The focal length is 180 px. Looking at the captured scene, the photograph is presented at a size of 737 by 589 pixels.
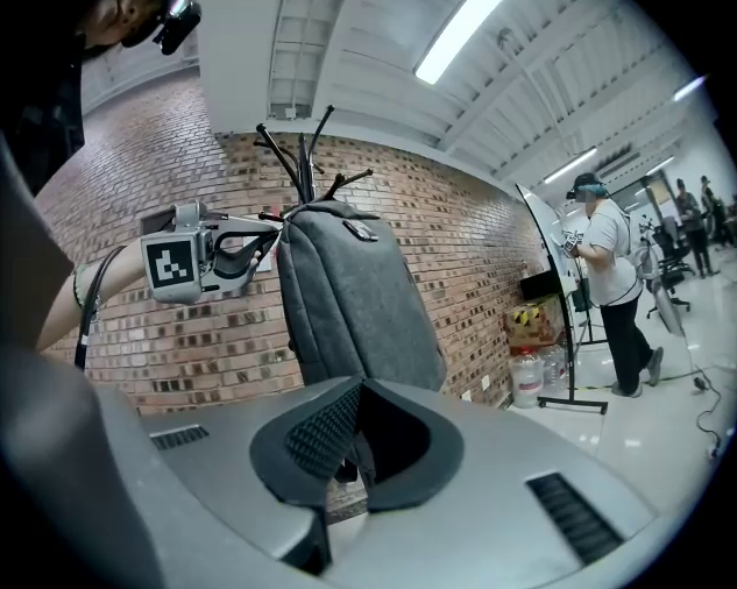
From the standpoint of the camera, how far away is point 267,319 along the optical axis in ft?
2.233

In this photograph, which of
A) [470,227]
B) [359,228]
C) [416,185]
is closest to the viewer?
[359,228]

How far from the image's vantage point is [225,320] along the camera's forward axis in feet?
1.996

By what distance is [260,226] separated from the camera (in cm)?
21.6

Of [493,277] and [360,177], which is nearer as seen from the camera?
[360,177]

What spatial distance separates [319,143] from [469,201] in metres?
1.512

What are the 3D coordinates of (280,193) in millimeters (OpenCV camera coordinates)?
(-480, -548, 817)

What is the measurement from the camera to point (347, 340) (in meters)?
0.204

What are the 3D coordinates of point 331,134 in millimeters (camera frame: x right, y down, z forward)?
(-286, -1242, 1063)

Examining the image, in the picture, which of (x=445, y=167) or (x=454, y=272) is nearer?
(x=454, y=272)

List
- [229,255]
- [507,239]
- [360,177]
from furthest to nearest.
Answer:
[507,239] > [360,177] > [229,255]

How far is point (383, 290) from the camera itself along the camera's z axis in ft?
0.822

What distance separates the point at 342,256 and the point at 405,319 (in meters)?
0.129

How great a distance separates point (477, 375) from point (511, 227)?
206.3 cm

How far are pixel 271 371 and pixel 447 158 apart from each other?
252.3 cm

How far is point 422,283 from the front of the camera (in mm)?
1038

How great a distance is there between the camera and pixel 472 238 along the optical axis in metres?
1.391

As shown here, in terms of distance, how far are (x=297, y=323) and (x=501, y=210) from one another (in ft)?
9.158

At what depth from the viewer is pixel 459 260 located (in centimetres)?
123.8

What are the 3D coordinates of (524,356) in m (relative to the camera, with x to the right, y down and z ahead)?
(1.306, 0.526, 1.151)

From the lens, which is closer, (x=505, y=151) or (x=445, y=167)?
(x=445, y=167)

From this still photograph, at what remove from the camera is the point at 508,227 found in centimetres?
185.5

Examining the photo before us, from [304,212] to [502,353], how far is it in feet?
5.537
